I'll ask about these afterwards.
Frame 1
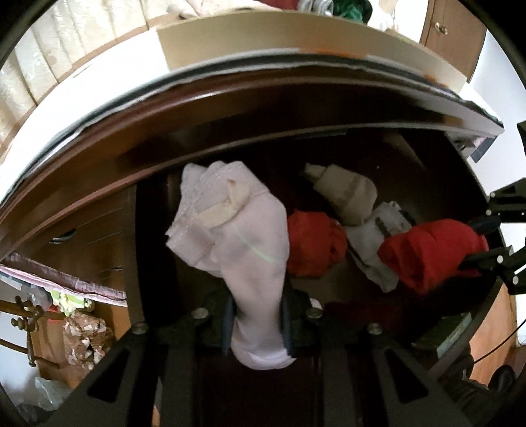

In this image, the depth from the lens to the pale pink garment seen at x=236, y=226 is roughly 9.4cm.
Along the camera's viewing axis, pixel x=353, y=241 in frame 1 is 18.6cm out.
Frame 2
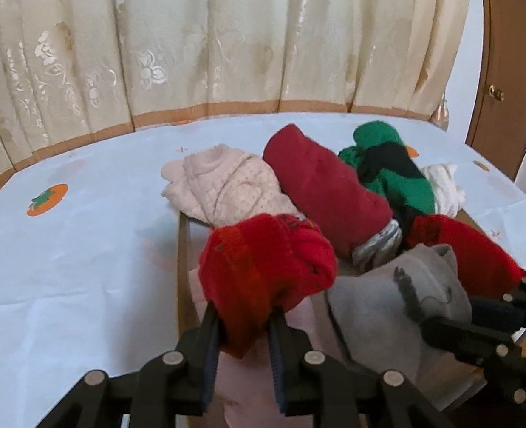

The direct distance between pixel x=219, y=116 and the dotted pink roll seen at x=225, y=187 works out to 38.2cm.
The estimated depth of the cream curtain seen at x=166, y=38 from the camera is 38.6cm.
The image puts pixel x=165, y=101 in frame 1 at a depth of 7.3cm.
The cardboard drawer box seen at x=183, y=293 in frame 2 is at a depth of 16.5cm.
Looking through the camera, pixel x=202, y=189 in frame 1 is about 10.3cm away.
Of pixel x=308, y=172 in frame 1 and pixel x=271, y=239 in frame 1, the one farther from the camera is pixel x=308, y=172 in frame 1.
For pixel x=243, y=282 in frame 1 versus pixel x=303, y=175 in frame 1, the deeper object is pixel x=303, y=175 in frame 1.
